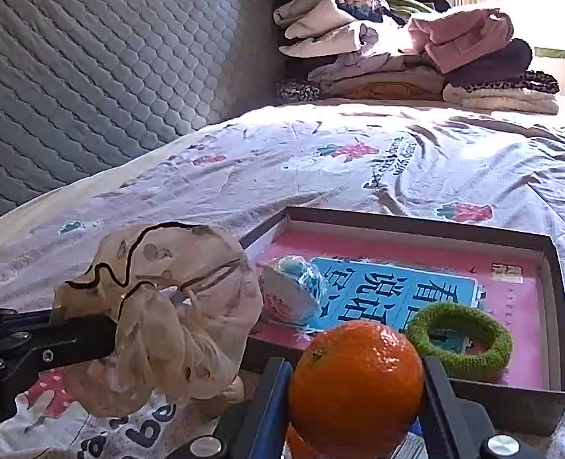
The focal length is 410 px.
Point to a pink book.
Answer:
[513,291]

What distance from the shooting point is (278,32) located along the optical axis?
146.3 cm

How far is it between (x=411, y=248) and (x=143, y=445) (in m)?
0.32

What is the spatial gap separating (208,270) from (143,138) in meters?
0.91

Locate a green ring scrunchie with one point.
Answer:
(460, 339)

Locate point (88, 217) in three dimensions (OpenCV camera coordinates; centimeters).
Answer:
(-30.3, -2.3, 58.3)

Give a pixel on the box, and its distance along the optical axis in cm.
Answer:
[560,324], 24.2 cm

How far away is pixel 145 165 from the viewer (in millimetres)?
842

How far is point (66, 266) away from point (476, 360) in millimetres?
456

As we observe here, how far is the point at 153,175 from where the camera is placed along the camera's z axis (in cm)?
74.4

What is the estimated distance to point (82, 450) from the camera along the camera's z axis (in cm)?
22.1

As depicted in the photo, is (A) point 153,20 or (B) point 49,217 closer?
(B) point 49,217

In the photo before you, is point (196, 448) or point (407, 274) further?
point (407, 274)

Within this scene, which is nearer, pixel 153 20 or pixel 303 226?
pixel 303 226

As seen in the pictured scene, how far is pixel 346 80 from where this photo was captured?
1366 millimetres

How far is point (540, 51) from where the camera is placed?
220.6 centimetres

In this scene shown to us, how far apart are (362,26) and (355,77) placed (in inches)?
7.35

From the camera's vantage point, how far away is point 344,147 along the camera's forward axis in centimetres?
74.4

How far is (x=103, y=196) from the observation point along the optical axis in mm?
651

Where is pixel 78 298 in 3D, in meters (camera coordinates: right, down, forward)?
(-0.089, 0.027, 0.158)
